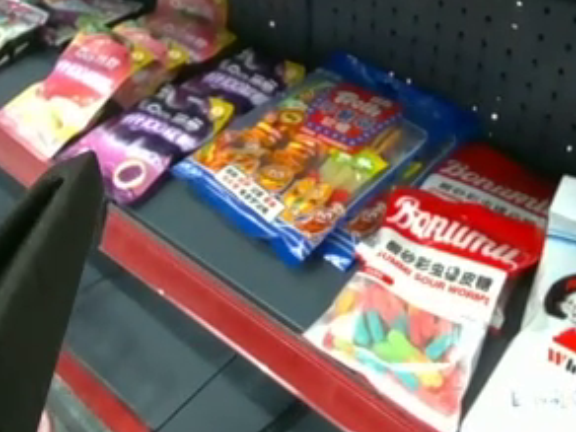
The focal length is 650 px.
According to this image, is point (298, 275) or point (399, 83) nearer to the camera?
point (298, 275)

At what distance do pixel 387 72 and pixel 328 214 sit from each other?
220 millimetres

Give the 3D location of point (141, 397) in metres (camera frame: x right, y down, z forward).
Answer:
(-0.202, 0.251, 0.905)

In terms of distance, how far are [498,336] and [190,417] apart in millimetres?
533

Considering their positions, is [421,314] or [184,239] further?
[184,239]

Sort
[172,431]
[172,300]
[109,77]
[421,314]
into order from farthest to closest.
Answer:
[172,431] > [109,77] > [172,300] > [421,314]

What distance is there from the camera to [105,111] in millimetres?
672

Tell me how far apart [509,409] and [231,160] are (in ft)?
0.994

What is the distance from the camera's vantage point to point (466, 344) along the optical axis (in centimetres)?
44.9

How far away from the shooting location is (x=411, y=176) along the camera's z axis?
0.580 metres

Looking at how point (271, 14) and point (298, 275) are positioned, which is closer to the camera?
point (298, 275)

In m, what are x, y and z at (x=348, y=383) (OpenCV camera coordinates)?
(0.043, 0.119, 0.463)

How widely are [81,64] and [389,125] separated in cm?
34.0

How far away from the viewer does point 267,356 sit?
1.653ft

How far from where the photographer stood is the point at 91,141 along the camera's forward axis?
0.637 meters

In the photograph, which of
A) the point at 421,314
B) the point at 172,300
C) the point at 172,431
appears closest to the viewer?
the point at 421,314

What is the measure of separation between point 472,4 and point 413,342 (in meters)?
0.304

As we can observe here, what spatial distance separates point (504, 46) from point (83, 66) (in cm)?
43.1

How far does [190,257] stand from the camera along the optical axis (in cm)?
54.5

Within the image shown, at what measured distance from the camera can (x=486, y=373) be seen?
1.492 ft

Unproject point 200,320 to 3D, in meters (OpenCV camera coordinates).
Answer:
(-0.072, 0.087, 0.541)

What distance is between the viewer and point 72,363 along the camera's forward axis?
3.143ft

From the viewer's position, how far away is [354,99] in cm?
63.3
